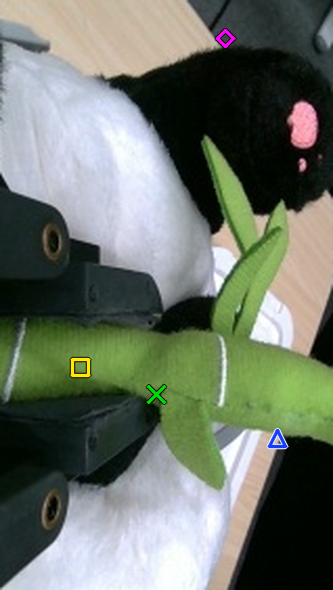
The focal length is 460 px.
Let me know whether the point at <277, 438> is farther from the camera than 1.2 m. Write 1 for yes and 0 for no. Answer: 0
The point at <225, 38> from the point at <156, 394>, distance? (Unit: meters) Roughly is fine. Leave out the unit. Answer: 1.51
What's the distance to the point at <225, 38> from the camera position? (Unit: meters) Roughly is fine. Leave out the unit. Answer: 1.37
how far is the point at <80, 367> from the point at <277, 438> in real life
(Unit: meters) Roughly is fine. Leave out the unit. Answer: 0.45
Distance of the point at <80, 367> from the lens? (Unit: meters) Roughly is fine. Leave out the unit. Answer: 0.09
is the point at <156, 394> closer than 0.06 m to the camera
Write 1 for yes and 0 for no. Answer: 0
